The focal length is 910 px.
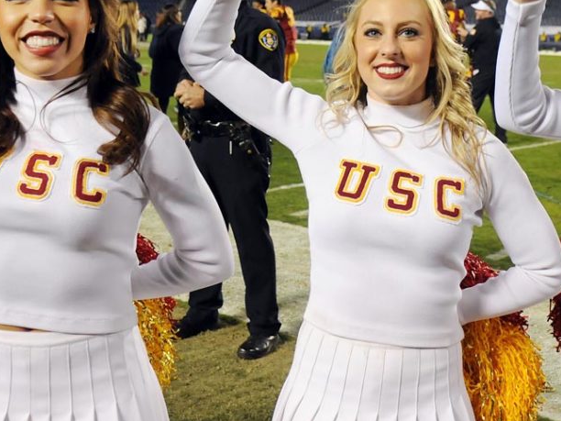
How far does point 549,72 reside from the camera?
860 inches

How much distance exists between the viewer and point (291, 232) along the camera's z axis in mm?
6965

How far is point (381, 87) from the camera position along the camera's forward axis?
2159 mm

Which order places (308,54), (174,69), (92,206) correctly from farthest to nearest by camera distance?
1. (308,54)
2. (174,69)
3. (92,206)

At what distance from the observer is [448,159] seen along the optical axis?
214 cm

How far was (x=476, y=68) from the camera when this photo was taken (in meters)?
10.7

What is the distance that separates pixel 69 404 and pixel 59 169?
514mm

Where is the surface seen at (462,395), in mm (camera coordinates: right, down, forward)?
(435, 441, 2189)

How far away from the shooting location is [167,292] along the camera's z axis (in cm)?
233

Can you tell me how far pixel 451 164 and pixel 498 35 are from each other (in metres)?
8.93

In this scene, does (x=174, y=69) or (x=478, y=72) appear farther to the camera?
(x=478, y=72)

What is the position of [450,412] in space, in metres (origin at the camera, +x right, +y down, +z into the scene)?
(0.39, 0.47, 2.13)

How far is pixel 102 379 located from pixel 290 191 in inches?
254

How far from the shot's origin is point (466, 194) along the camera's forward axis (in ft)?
7.00

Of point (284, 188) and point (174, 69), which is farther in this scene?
point (284, 188)

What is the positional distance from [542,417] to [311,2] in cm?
4658

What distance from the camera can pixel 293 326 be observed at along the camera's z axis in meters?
4.98

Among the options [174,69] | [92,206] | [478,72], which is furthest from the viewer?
[478,72]

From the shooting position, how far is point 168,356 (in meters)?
2.67

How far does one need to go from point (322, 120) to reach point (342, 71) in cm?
15

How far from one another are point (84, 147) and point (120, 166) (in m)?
0.09

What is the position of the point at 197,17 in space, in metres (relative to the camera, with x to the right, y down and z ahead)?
(-0.21, -0.48, 2.26)

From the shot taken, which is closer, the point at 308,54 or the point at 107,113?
the point at 107,113
